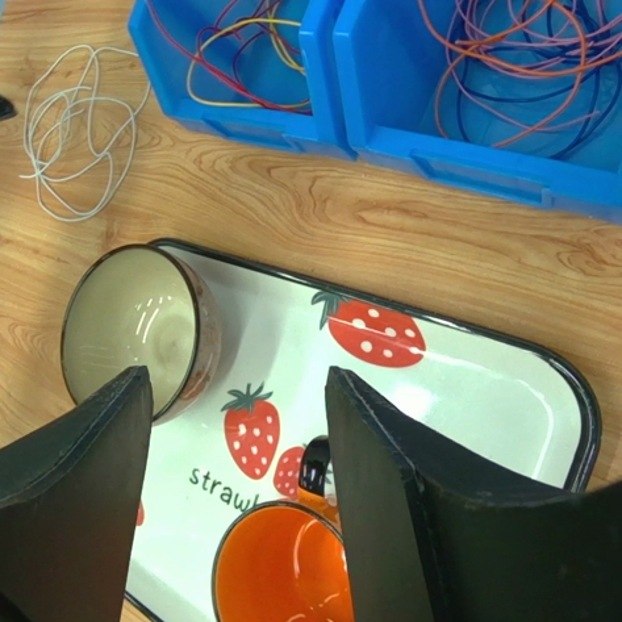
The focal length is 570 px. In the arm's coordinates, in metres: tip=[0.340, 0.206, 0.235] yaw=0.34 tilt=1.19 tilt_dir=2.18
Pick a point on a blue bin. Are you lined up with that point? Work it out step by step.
Blue bin: at (589, 183)
Going straight down, the gripper lands at: (446, 414)
Gap right in the picture ≈ 0.087 m
Gap up in the picture ≈ 0.100 m
Picture right, in the arm's axes = (cos(yaw), sin(yaw)) = (cos(0.34), sin(0.34)) = (0.943, 0.333)
Picture up, in the arm's axes = (-sin(yaw), cos(yaw)) = (-0.333, 0.943)
Move = gap right * picture right + gap up * picture up = 0.087 * (0.943, 0.333) + 0.100 * (-0.333, 0.943) = (0.049, 0.123) m
Goal = tip + move = (0.340, 0.206) + (0.049, 0.123) = (0.389, 0.329) m
Length of the move = sqrt(0.049^2 + 0.123^2) = 0.132 m
Lined up (within 0.02 m)? 0.132 >= 0.02, so no
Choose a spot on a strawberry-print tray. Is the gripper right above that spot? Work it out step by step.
Strawberry-print tray: at (478, 382)
Going straight down, the gripper lands at: (446, 414)
Gap right in the picture ≈ 0.021 m
Gap up in the picture ≈ 0.018 m
Picture right, in the arm's axes = (cos(yaw), sin(yaw)) = (cos(0.34), sin(0.34)) = (0.943, 0.333)
Picture up, in the arm's axes = (-sin(yaw), cos(yaw)) = (-0.333, 0.943)
Move = gap right * picture right + gap up * picture up = 0.021 * (0.943, 0.333) + 0.018 * (-0.333, 0.943) = (0.014, 0.024) m
Goal = tip + move = (0.340, 0.206) + (0.014, 0.024) = (0.354, 0.230) m
Length of the move = sqrt(0.014^2 + 0.024^2) = 0.028 m
Lined up (within 0.02 m)? 0.028 >= 0.02, so no
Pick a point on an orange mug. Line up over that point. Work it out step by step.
Orange mug: at (279, 575)
Going straight down, the gripper lands at: (446, 414)
Gap right in the picture ≈ -0.093 m
Gap up in the picture ≈ -0.091 m
Picture right, in the arm's axes = (cos(yaw), sin(yaw)) = (cos(0.34), sin(0.34)) = (0.943, 0.333)
Picture up, in the arm's axes = (-sin(yaw), cos(yaw)) = (-0.333, 0.943)
Move = gap right * picture right + gap up * picture up = -0.093 * (0.943, 0.333) + (-0.091) * (-0.333, 0.943) = (-0.057, -0.117) m
Goal = tip + move = (0.340, 0.206) + (-0.057, -0.117) = (0.283, 0.089) m
Length of the move = sqrt((-0.057)^2 + (-0.117)^2) = 0.130 m
Lined up to begin with (within 0.02 m)? 0.130 >= 0.02, so no
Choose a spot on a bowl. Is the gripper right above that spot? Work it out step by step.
Bowl: at (142, 314)
Going straight down, the gripper lands at: (446, 414)
Gap right in the picture ≈ -0.214 m
Gap up in the picture ≈ 0.081 m
Picture right, in the arm's axes = (cos(yaw), sin(yaw)) = (cos(0.34), sin(0.34)) = (0.943, 0.333)
Picture up, in the arm's axes = (-sin(yaw), cos(yaw)) = (-0.333, 0.943)
Move = gap right * picture right + gap up * picture up = -0.214 * (0.943, 0.333) + 0.081 * (-0.333, 0.943) = (-0.229, 0.005) m
Goal = tip + move = (0.340, 0.206) + (-0.229, 0.005) = (0.111, 0.211) m
Length of the move = sqrt((-0.229)^2 + 0.005^2) = 0.229 m
Lined up (within 0.02 m)? 0.229 >= 0.02, so no
